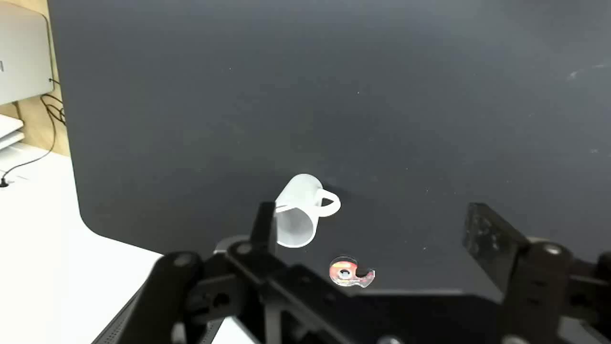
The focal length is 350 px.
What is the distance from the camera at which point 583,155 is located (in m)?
0.550

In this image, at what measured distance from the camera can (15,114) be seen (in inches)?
74.53

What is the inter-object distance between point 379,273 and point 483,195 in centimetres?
25.8

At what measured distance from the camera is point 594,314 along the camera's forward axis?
0.112 metres

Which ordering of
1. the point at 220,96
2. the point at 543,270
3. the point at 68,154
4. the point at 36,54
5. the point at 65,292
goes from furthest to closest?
the point at 68,154
the point at 36,54
the point at 65,292
the point at 220,96
the point at 543,270

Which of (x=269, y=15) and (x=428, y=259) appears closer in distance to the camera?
(x=269, y=15)

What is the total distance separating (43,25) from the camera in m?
1.586

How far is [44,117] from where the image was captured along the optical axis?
185.6 cm

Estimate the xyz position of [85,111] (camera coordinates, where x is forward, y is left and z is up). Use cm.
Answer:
(71.3, 45.2, 12.8)

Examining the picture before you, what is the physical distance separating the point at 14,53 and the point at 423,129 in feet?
5.750

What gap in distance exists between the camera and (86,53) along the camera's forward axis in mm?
657

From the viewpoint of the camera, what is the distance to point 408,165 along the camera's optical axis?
616mm

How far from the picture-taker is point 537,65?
1.675 feet

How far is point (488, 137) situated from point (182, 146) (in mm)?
557

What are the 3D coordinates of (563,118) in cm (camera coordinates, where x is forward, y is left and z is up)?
(53.4, -38.9, 8.5)

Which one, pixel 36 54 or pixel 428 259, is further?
pixel 36 54

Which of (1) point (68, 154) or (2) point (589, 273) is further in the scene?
(1) point (68, 154)

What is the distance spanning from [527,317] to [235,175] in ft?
2.139

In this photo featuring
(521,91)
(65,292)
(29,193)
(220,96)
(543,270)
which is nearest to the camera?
(543,270)

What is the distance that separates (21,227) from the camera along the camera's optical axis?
5.147 feet

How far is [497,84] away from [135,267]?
151.2cm

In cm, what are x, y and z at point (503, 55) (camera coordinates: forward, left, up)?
(51.4, -28.7, 17.4)

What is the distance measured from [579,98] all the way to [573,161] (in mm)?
102
